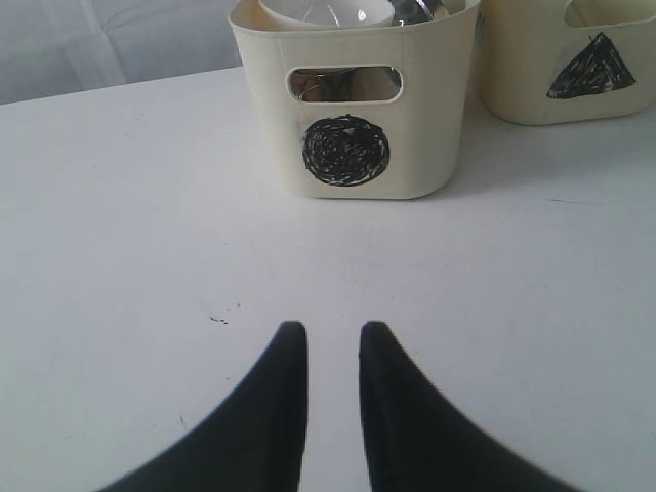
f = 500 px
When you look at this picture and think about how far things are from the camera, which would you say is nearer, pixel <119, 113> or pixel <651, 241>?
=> It looks like pixel <651, 241> is nearer.
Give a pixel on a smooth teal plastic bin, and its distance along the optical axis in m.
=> I can't see the smooth teal plastic bin here.
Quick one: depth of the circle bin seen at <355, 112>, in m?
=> Roughly 0.370 m.
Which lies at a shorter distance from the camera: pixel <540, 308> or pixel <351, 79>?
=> Pixel <540, 308> sits closer.
